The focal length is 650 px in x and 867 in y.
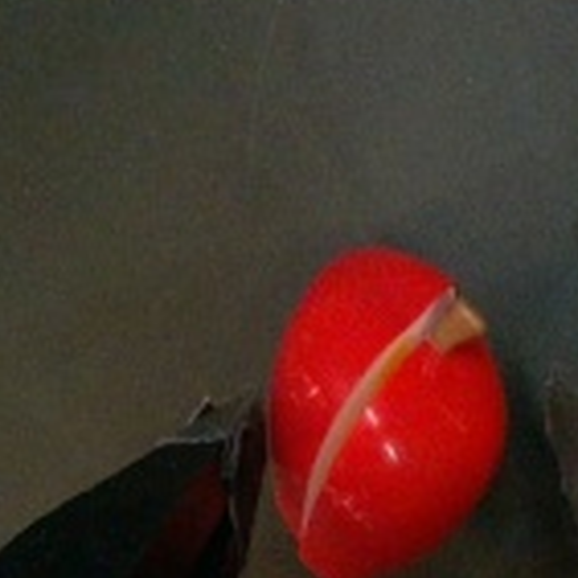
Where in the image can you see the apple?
(383, 420)

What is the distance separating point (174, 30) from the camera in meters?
0.185

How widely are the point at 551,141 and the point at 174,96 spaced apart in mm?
101

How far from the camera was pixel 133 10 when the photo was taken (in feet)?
0.618

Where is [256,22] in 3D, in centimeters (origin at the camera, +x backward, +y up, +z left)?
(-17.8, 5.4, 0.8)

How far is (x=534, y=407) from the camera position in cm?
15.4

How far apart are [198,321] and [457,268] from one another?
71 mm

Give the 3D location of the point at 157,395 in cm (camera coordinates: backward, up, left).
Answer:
(-18.5, -2.2, 3.6)

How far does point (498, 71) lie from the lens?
0.159 metres

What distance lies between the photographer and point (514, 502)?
15.7 centimetres

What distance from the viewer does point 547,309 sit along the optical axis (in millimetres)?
155

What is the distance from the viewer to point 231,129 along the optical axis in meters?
0.180

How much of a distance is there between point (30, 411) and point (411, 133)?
0.124 metres

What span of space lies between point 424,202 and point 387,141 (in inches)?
0.61

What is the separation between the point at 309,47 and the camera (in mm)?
174
